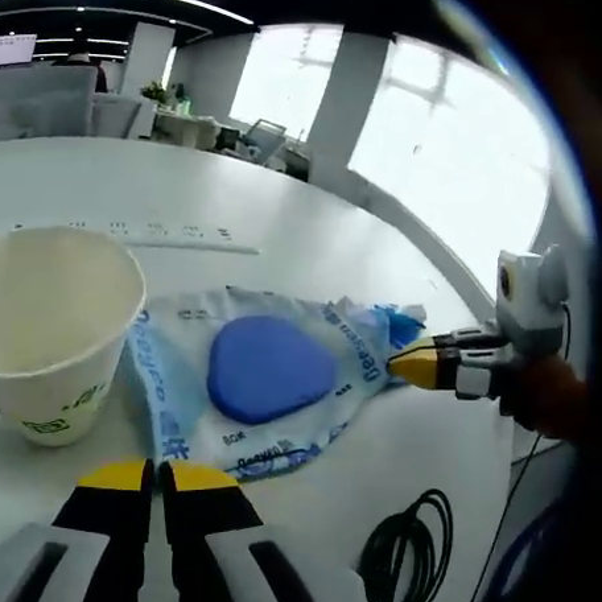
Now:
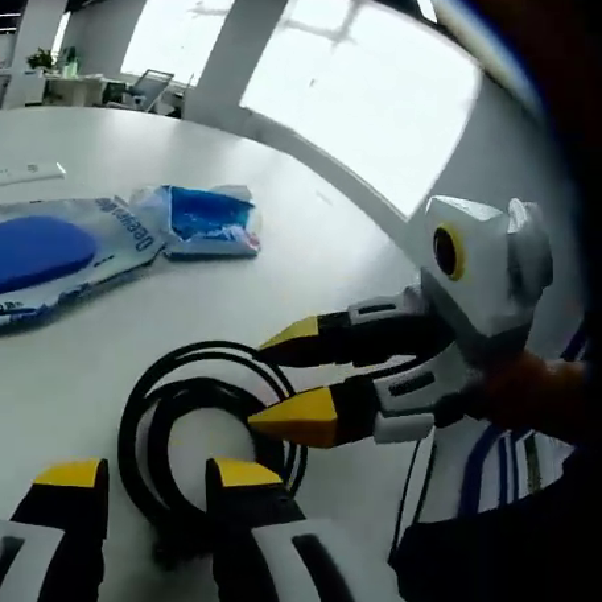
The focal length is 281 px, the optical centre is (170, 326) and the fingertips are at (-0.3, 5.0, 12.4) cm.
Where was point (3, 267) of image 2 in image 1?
[266, 389]
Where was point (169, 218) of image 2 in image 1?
[387, 346]
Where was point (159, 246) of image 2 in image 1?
[384, 379]
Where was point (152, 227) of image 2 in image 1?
[376, 356]
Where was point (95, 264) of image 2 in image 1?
[337, 393]
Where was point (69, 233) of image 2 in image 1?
[310, 348]
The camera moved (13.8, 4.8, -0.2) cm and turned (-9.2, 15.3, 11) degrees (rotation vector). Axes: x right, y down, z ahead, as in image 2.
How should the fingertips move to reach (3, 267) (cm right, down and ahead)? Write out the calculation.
In image 1: (266, 389)
Lens distortion: too large to triangulate
Estimated depth: about 17.4 cm
Right of the camera: about -12.1 cm
Down from the camera: about -4.3 cm
From the fingertips = (right, down, depth) - fingertips = (-12.1, -4.3, 17.4) - (-0.3, 5.0, 12.4) = (-11.8, -9.3, 5.0) cm
Would the fingertips close on that exact spot? no
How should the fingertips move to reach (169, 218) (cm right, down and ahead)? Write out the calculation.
In image 1: (387, 346)
Lens distortion: too large to triangulate
Estimated depth: about 24.4 cm
Right of the camera: about -0.1 cm
Down from the camera: about -9.9 cm
From the fingertips = (right, down, depth) - fingertips = (-0.1, -9.9, 24.4) - (-0.3, 5.0, 12.4) = (0.2, -14.9, 12.0) cm
Would the fingertips close on that exact spot? no
